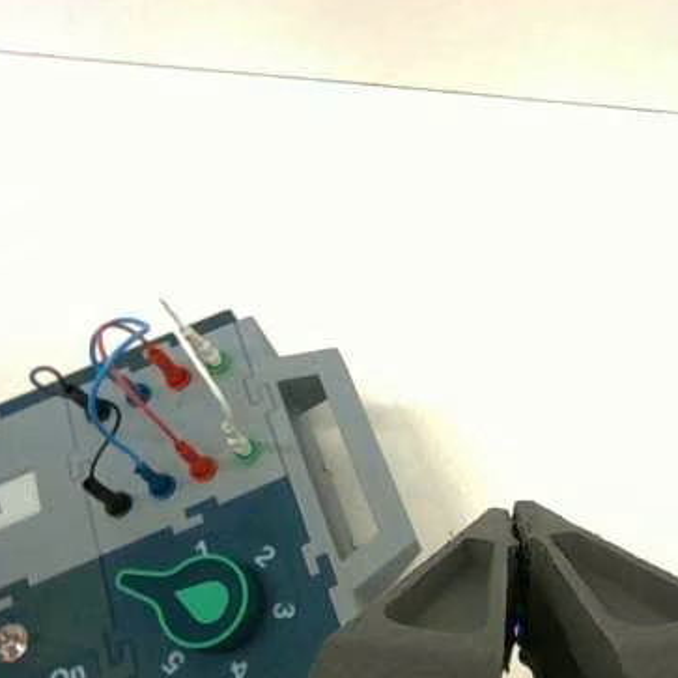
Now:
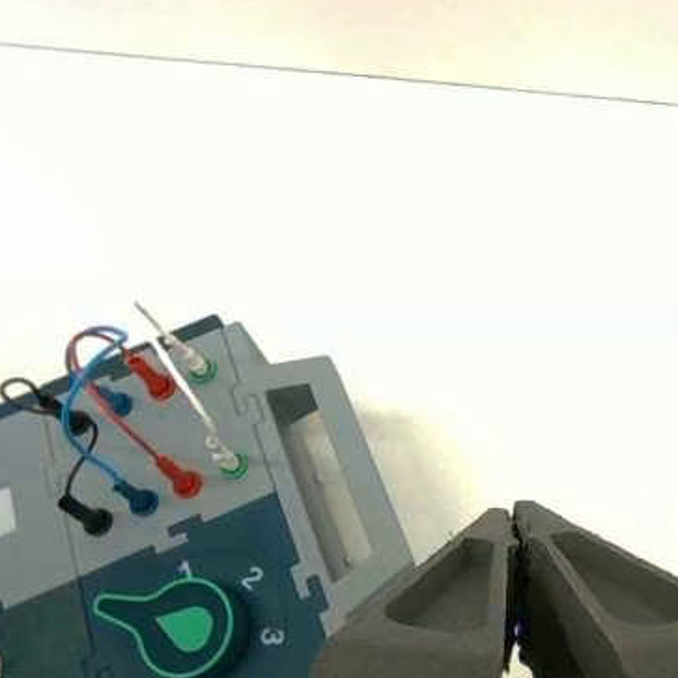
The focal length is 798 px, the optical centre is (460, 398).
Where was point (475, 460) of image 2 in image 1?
[477, 447]
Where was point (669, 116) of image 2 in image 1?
[663, 123]
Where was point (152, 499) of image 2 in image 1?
[169, 483]
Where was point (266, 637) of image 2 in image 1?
[278, 611]
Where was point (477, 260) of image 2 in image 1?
[478, 260]
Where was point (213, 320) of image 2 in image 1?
[227, 315]
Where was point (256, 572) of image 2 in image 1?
[269, 551]
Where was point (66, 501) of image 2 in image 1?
[90, 483]
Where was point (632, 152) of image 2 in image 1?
[627, 157]
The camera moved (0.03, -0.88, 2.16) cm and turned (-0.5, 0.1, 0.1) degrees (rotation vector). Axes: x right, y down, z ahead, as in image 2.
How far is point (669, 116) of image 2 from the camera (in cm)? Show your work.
Same point in image 1: (663, 123)
Lens distortion: small
Without the rotation = (663, 123) rotated by (0.5, -0.1, -0.1) degrees = (662, 115)
Disparity in x = 662 - 669 = -7 px, too small to triangulate
Depth by eye ≈ 55.6 cm
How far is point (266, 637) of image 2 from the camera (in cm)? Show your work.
Same point in image 1: (278, 611)
Lens distortion: small
Without the rotation = (278, 611) rotated by (0.5, -0.1, -0.1) degrees = (277, 604)
Disparity in y = 604 - 637 = -33 px
Pixels from centre = 604 - 398 = 206 px
Depth = (focal length × move down - pixels from centre × move ahead) / disparity = (798 × (-0.88) - 206 × 2.16) / (-33) = (-702.24 - 444.96) / (-33) = -1147.2 / (-33) = 34.8 cm
